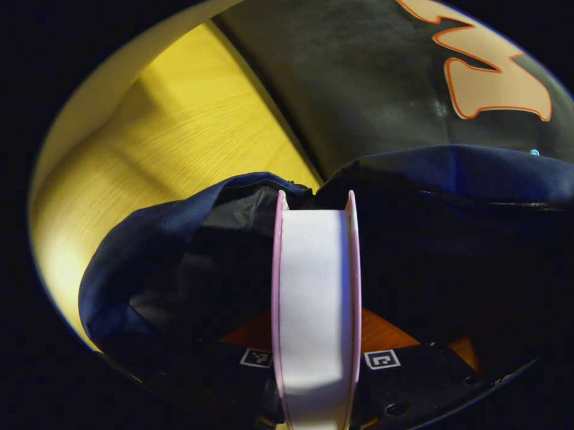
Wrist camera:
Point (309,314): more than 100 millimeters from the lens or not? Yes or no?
No
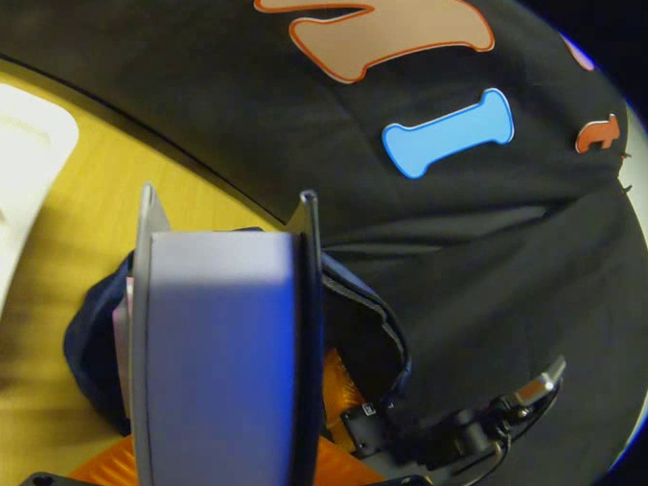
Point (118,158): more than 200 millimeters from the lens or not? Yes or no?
Yes
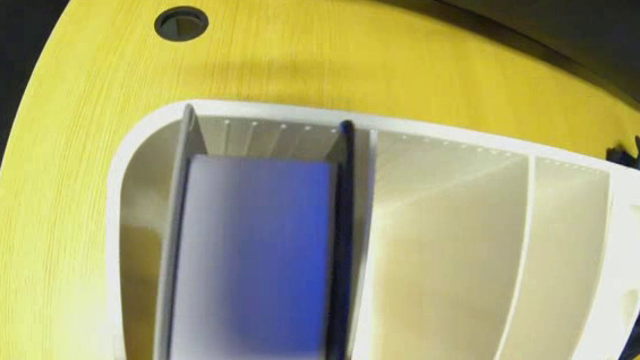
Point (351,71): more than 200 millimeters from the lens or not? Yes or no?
Yes
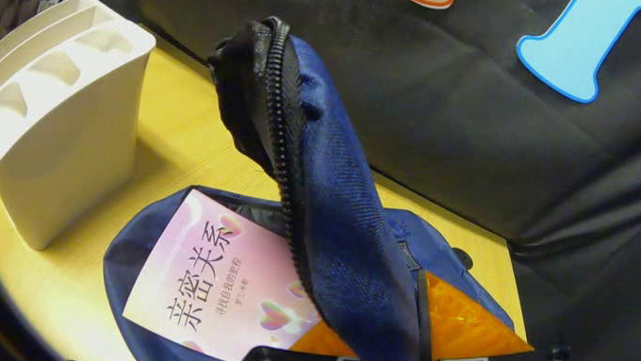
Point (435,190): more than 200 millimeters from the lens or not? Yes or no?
Yes
